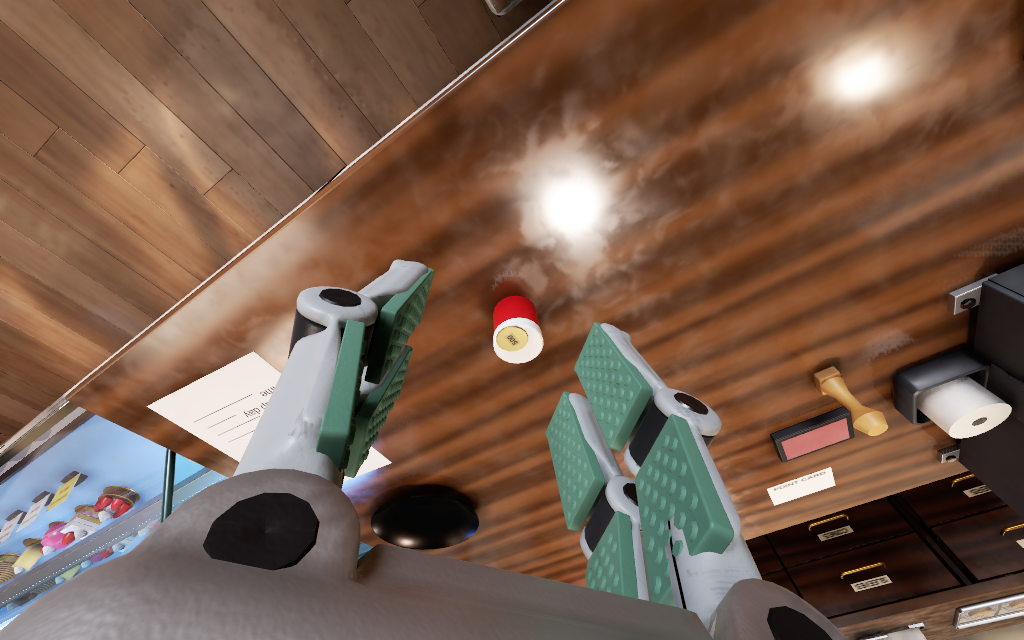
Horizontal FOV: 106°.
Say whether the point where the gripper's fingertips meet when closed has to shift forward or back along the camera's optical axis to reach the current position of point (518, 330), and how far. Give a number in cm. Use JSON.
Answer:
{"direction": "forward", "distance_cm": 18.2}

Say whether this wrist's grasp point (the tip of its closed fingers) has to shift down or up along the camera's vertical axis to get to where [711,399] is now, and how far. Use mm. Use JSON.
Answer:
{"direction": "down", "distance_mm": 73}

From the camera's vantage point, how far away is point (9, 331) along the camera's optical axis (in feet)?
4.67

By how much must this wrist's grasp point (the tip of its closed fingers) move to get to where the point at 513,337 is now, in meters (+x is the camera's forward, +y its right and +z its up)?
(0.186, 0.007, 0.005)

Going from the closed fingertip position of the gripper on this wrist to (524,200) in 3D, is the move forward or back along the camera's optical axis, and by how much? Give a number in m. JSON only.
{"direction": "forward", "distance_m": 0.170}

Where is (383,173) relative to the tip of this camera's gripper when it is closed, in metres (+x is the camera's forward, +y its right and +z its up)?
(0.152, -0.087, 0.125)

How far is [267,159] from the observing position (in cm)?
114.0

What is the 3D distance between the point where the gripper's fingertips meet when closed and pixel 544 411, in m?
0.33

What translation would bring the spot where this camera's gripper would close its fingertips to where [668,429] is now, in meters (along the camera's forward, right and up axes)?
(-0.042, 0.041, -0.005)

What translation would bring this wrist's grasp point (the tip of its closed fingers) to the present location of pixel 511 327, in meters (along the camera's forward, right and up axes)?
(0.180, 0.006, 0.013)

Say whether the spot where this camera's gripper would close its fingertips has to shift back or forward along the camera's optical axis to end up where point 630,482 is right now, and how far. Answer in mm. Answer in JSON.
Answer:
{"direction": "back", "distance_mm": 20}

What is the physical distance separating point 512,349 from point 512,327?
0.075 feet

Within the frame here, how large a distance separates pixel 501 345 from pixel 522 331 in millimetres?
22

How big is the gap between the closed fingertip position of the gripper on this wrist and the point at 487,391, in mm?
297

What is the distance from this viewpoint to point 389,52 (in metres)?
1.01

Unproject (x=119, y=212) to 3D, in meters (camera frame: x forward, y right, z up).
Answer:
(1.201, -1.219, 0.334)

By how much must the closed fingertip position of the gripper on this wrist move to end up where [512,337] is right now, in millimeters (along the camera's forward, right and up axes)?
(186, 6, 5)

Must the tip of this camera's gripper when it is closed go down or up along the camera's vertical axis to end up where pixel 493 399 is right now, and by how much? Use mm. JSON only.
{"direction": "down", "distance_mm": 68}

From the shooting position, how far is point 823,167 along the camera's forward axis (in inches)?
11.73

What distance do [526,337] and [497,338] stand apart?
0.02 metres
